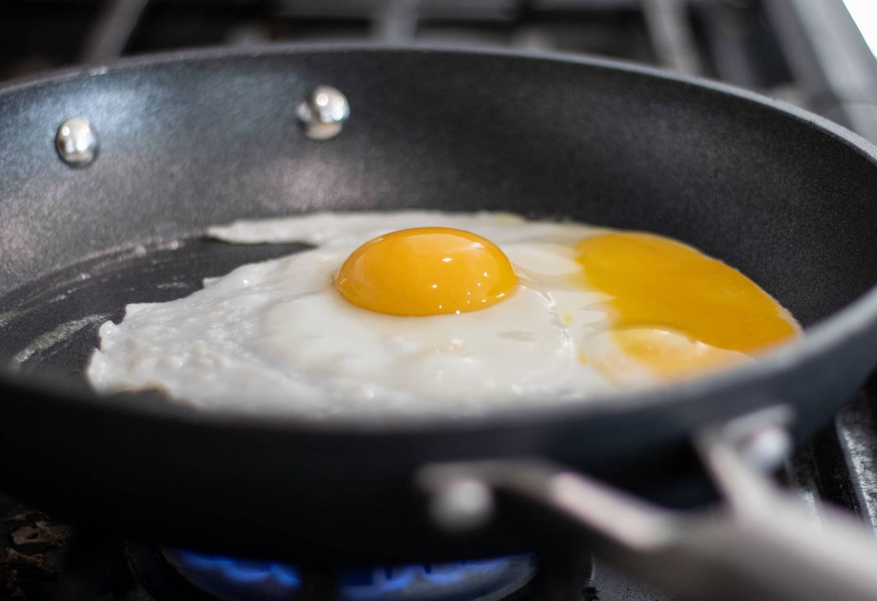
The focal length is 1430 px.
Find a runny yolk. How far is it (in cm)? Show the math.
Location: (679, 303)
Edge pixels: (579, 260), (795, 336)
Span in the image = sqrt((795 - 579)^2 + (336 - 260)^2) = 229 px
Actual span ≈ 5.3 cm
Distance = focal length * actual span / span in the image = 1430 * 5.3 / 229 = 33.1 cm
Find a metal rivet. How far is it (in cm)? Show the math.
Location: (462, 504)
Edge pixels: (429, 513), (493, 497)
Span in the image = sqrt((493 - 429)^2 + (513 - 497)^2) = 66 px
Actual span ≈ 1.0 cm
Distance = focal length * actual span / span in the image = 1430 * 1.0 / 66 = 21.7 cm
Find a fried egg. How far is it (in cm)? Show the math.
Location: (439, 316)
Edge pixels: (103, 337), (776, 305)
Span in the image = sqrt((776 - 103)^2 + (337 - 305)^2) = 674 px
Actual span ≈ 15.3 cm
Distance = focal length * actual span / span in the image = 1430 * 15.3 / 674 = 32.5 cm
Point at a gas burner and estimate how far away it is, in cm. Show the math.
Location: (323, 585)
Edge pixels: (134, 571), (531, 582)
Span in the image = sqrt((531 - 134)^2 + (582 - 571)^2) = 397 px
Actual span ≈ 7.9 cm
Distance = focal length * actual span / span in the image = 1430 * 7.9 / 397 = 28.5 cm
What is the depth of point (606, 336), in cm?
31.5
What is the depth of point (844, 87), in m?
0.421
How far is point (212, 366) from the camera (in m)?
0.309
